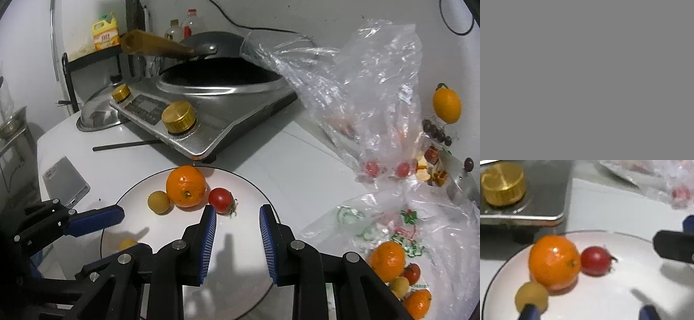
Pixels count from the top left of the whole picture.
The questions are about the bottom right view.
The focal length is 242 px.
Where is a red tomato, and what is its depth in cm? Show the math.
Position in the image: (595, 261)
Edges: (597, 246), (597, 276)
Apparent size = 276 − 246 = 30 px
Physical size ≈ 2.7 cm
Depth = focal length × physical size / apparent size = 242 × 2.7 / 30 = 21.8 cm
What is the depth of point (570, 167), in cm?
25.3
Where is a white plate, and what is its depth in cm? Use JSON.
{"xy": [612, 288], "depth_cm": 21.4}
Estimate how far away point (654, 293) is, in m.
0.21
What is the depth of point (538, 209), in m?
0.20
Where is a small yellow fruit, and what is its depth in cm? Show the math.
Position in the image: (531, 297)
Edges: (514, 295), (548, 298)
Apparent size = √((548 − 514)² + (298 − 295)²) = 34 px
Physical size ≈ 2.6 cm
Depth = focal length × physical size / apparent size = 242 × 2.6 / 34 = 18.5 cm
